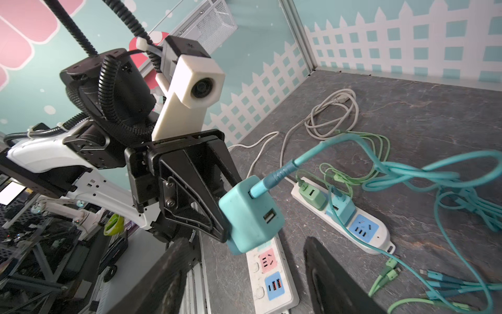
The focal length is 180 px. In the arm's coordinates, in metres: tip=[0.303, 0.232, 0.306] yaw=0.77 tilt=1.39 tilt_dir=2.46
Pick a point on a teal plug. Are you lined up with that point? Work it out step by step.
Teal plug: at (255, 217)
Where the gripper would land if it went straight down: below the picture
Error right in the picture: about 0.004 m
Error up in the picture: about 0.021 m
Picture right, in the arm's axes = (cos(yaw), sin(yaw)) = (cos(0.77), sin(0.77)) = (0.718, 0.696)
Picture up, in the arm's axes = (-sin(yaw), cos(yaw)) = (-0.696, 0.718)
Move = error right * picture right + error up * picture up = 0.004 * (0.718, 0.696) + 0.021 * (-0.696, 0.718) = (-0.012, 0.018) m
Goal = tip + move = (0.303, 0.232) + (-0.012, 0.018) = (0.291, 0.250) m
Length of the move = sqrt((-0.012)^2 + 0.018^2) = 0.022 m
Lined up (within 0.02 m)? 0.022 >= 0.02, so no
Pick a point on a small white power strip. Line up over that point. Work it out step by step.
Small white power strip: at (272, 285)
Where the gripper would land if it went straight down: below the picture
Error right in the picture: about -0.114 m
Error up in the picture: about 0.063 m
Picture right, in the arm's axes = (cos(yaw), sin(yaw)) = (cos(0.77), sin(0.77)) = (0.718, 0.696)
Picture up, in the arm's axes = (-sin(yaw), cos(yaw)) = (-0.696, 0.718)
Move = error right * picture right + error up * picture up = -0.114 * (0.718, 0.696) + 0.063 * (-0.696, 0.718) = (-0.126, -0.034) m
Goal = tip + move = (0.303, 0.232) + (-0.126, -0.034) = (0.177, 0.198) m
Length of the move = sqrt((-0.126)^2 + (-0.034)^2) = 0.131 m
Lined up before the move (within 0.02 m)? 0.131 >= 0.02, so no
